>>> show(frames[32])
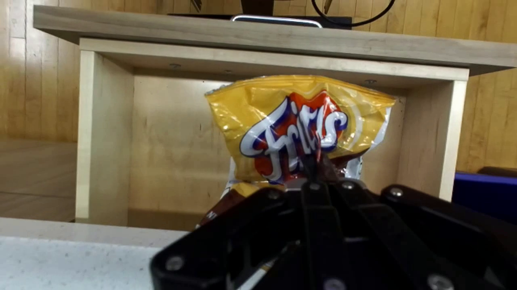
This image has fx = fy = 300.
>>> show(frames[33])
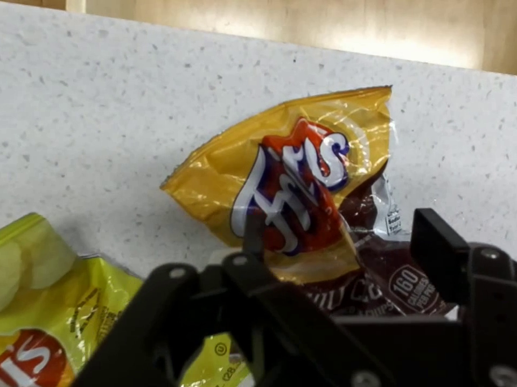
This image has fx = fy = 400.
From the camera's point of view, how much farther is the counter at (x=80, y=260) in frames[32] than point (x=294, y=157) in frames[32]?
2.4 inches
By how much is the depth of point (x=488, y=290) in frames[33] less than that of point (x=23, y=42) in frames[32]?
39.6 inches
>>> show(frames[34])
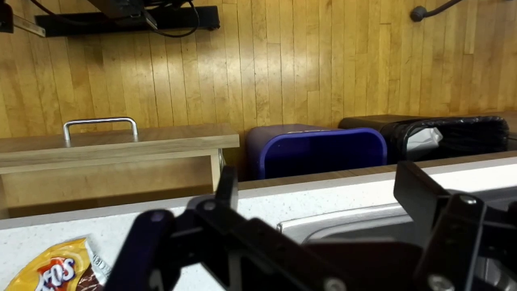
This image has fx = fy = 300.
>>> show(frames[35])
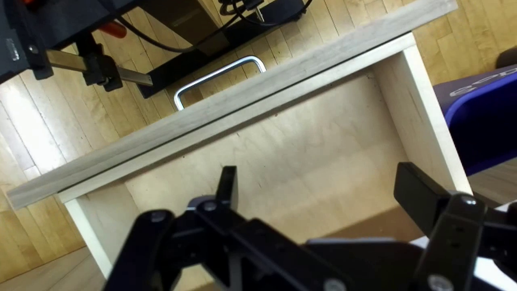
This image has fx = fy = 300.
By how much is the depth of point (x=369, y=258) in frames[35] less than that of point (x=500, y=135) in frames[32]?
39.1 inches
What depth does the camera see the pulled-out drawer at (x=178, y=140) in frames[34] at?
19.6 inches
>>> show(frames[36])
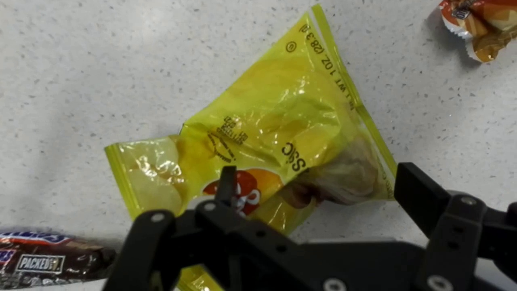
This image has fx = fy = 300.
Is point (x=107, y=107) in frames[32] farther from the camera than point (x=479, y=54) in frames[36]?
yes
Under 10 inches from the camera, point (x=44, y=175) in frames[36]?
yes
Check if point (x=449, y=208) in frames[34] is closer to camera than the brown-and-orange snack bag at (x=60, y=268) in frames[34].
yes
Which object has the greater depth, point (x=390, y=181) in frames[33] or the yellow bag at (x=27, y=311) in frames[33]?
point (x=390, y=181) in frames[33]
